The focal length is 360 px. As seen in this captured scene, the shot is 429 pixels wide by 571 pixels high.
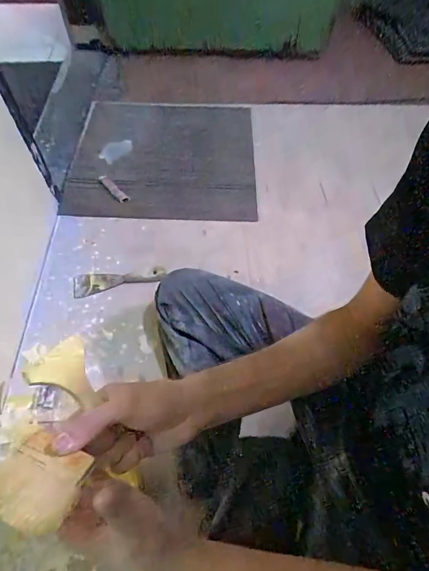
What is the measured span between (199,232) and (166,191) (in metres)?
0.255

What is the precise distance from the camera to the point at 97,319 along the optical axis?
743 mm

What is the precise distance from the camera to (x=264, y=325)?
1.938 ft

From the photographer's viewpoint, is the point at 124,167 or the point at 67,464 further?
the point at 124,167

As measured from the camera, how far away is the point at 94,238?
0.847 m

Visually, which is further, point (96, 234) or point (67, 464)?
point (96, 234)

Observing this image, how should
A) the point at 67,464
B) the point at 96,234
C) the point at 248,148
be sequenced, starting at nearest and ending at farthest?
the point at 67,464 < the point at 96,234 < the point at 248,148

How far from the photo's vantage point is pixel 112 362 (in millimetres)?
690

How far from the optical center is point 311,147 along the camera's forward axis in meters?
1.266

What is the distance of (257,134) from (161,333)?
2.554 feet

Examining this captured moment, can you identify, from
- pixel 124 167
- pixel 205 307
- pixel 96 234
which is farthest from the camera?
pixel 124 167

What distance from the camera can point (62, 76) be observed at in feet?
3.449

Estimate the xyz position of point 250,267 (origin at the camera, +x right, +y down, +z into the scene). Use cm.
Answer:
(8.1, -4.1, 81.6)

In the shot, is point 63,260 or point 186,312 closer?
point 186,312

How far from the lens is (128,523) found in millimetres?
368

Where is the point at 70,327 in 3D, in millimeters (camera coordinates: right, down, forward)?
(-290, 85, 732)

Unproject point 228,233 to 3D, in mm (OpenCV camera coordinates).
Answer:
(33, -125, 860)

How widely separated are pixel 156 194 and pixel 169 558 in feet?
2.738

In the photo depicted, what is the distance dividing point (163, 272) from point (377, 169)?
0.946m

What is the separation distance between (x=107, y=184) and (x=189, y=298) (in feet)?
1.561

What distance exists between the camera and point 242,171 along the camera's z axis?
110.9 centimetres

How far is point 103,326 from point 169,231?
0.267 m

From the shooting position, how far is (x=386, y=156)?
4.140ft
